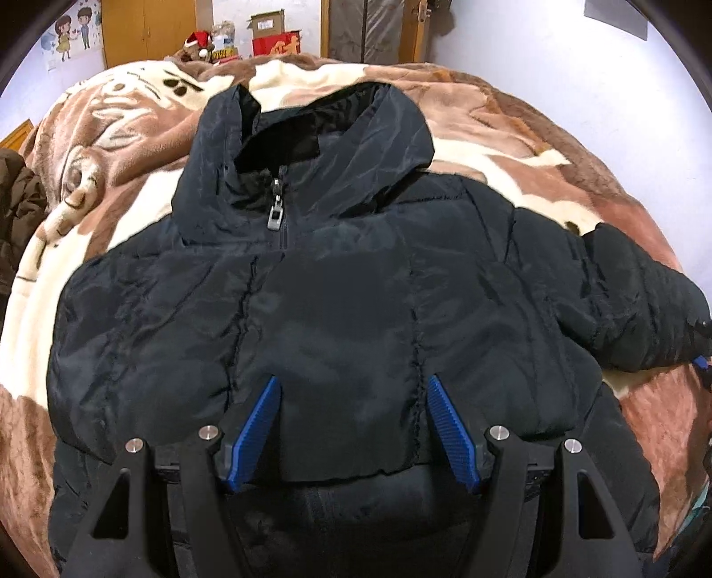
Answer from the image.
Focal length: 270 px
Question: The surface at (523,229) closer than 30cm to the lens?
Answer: yes

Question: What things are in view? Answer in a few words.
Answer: Black puffer jacket, patterned blanket, gripper fingers, boxes, wooden doors, wall poster

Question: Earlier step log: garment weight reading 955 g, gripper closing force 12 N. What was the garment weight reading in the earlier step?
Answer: The garment weight reading was 955 g.

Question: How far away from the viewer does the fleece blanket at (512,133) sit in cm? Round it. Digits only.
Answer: 40

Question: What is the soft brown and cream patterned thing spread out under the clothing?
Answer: It is a fleece blanket.

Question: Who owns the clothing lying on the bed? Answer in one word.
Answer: Unknown

